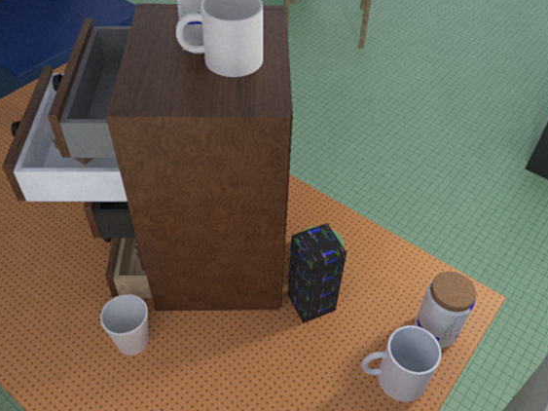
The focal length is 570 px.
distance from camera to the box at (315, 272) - 0.961 meters
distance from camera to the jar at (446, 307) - 0.955 meters
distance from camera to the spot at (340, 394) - 0.989 meters
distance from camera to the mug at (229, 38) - 0.751 meters
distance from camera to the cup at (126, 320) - 1.043 meters
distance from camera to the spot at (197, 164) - 0.800 meters
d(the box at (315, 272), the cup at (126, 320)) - 0.363 meters
